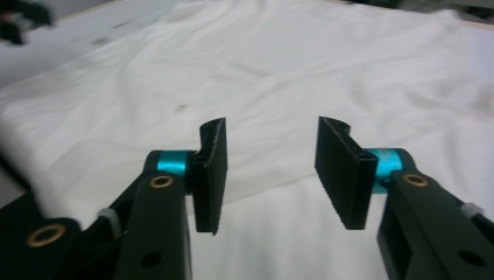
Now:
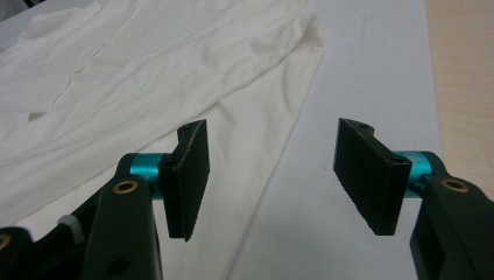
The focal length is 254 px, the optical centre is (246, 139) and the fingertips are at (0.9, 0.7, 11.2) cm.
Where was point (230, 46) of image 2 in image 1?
[381, 88]
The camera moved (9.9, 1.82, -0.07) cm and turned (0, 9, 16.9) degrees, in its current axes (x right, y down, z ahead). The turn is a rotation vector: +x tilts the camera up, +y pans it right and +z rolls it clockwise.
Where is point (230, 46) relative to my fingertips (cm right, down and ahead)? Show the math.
In image 1: (381, 88)
Lens distortion: small
Corrected for the turn = (381, 88) rotated by (0, -9, -16.9) degrees = (315, 62)
Shift in x = 315 - 230 = 85 px
Pixels from centre = 315 - 246 = 69 px
Depth = (focal length * move right - pixels from centre * move ahead) / shift = (254 * 9.9 - 69 * (-0.07)) / 85 = (2514.6 - (-4.83)) / 85 = 2519.43 / 85 = 29.6 cm
Right of the camera = (x - centre x) * depth / focal length = (230 - 246) * 29.6 / 254 = -1.9 cm
Down from the camera = (y - centre y) * depth / focal length = (46 - 139) * 29.6 / 254 = -10.8 cm
Offset = (right, down, depth) - fingertips = (-1.9, -10.8, 29.6) - (0.9, 0.7, 11.2) = (-2.8, -11.5, 18.4) cm
If I closed now, would that point be between the fingertips? no
